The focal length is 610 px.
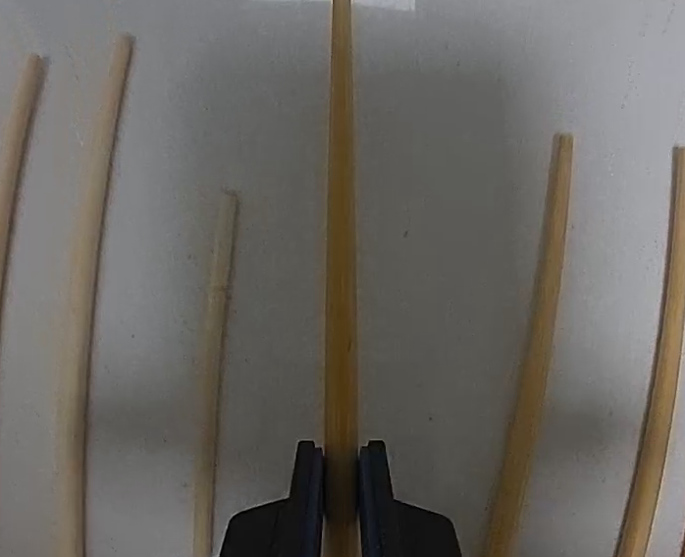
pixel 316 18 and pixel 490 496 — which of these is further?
pixel 316 18

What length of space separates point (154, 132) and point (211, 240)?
3.8 centimetres

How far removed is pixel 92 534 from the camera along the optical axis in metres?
0.142

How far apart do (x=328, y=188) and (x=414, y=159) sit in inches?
0.97

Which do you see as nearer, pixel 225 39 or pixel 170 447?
pixel 170 447

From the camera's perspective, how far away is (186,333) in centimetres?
15.2

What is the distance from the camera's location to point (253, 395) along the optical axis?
0.489ft

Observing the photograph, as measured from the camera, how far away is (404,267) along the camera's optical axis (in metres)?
0.155

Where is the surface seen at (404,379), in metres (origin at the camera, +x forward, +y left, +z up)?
(0.150, -0.016, -0.025)

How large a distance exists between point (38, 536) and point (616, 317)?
17.0 centimetres

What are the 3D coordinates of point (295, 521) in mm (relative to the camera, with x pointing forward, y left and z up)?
(94, 8, -40)

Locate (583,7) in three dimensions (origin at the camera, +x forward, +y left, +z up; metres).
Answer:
(0.173, -0.078, 0.090)

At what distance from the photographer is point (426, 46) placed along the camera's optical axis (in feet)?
0.554

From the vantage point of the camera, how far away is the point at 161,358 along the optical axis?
0.151 metres

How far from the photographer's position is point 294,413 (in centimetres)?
14.8

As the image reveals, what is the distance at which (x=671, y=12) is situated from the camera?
17.3cm

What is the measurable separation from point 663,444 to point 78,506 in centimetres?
16.1

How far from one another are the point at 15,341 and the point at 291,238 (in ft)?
0.275

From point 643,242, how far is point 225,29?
0.137 m

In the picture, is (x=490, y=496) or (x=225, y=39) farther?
(x=225, y=39)

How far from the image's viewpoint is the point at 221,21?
0.563 ft
